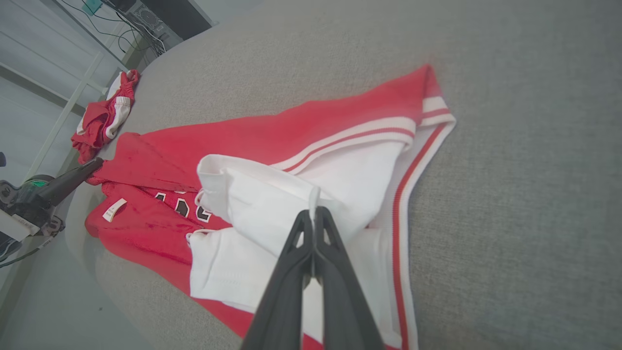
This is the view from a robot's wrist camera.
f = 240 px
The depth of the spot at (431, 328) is 10.9 centimeters.
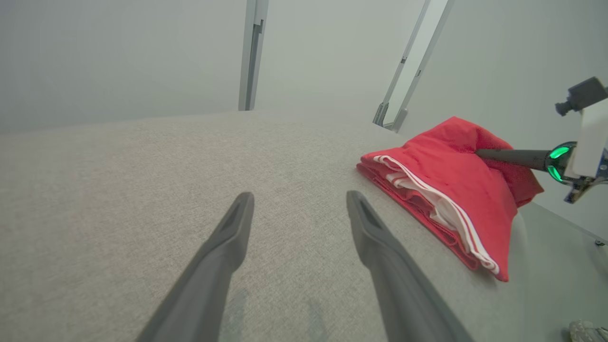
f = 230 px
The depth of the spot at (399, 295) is 6.1 centimeters.
